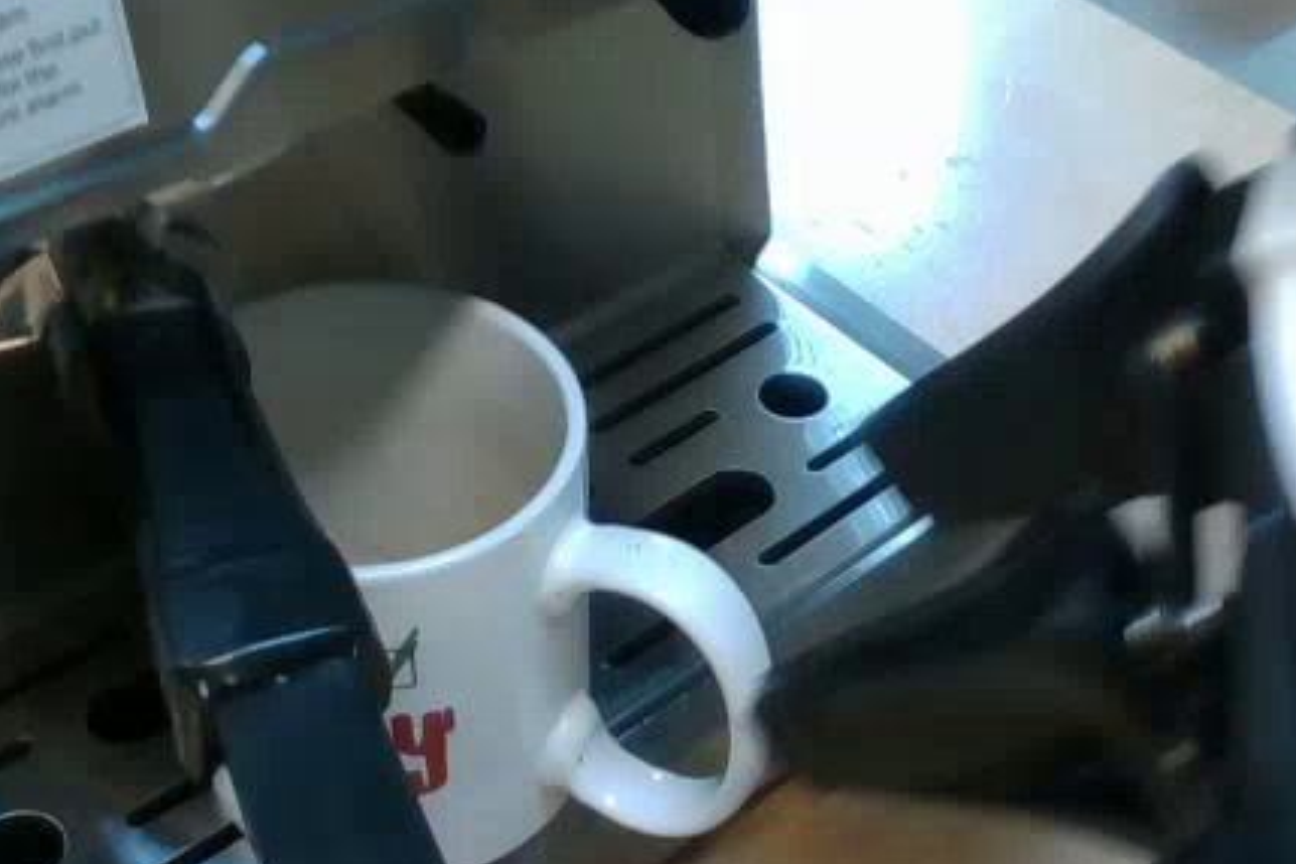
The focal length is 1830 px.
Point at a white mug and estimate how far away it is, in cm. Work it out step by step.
Position in the image: (427, 415)
Edge pixels: (421, 292), (634, 828)
Apparent size = √((634 - 421)² + (828 - 292)²) = 577 px
True size ≈ 11.4 cm
Distance = focal length · true size / apparent size = 1830 · 11.4 / 577 = 36.2 cm
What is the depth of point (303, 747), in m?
0.23
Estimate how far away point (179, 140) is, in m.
0.24
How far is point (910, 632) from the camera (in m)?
0.26
